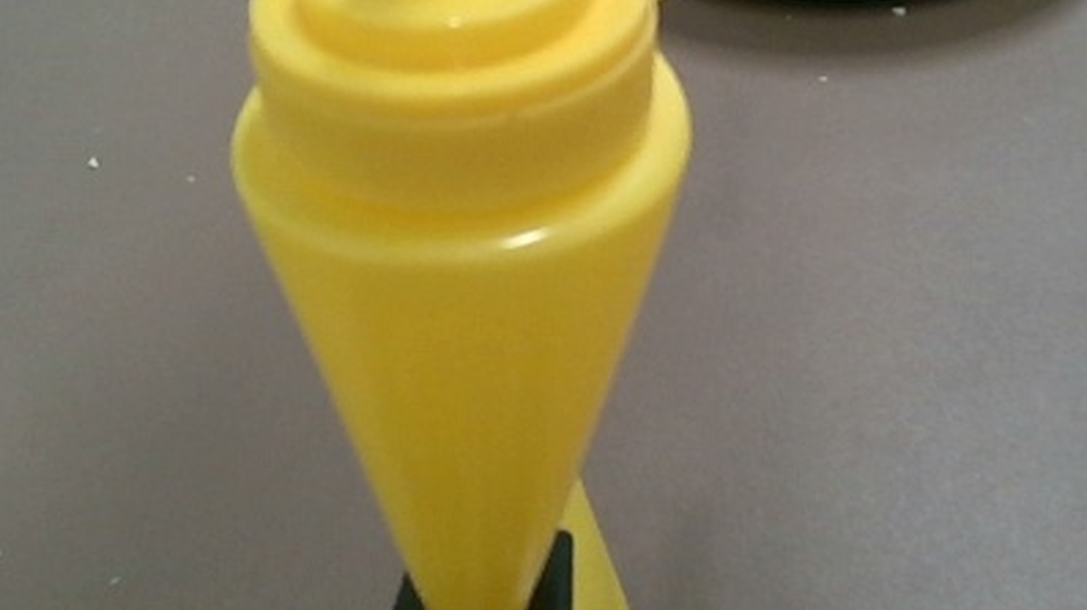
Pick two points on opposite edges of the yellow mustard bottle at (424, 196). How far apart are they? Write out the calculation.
Real span ≈ 3.8 cm
Edge pixels: (234, 142), (653, 261)
Apparent span = √((653 − 234)² + (261 − 142)²) = 436 px
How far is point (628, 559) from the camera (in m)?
0.21
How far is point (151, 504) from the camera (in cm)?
23.5
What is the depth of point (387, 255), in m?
0.09
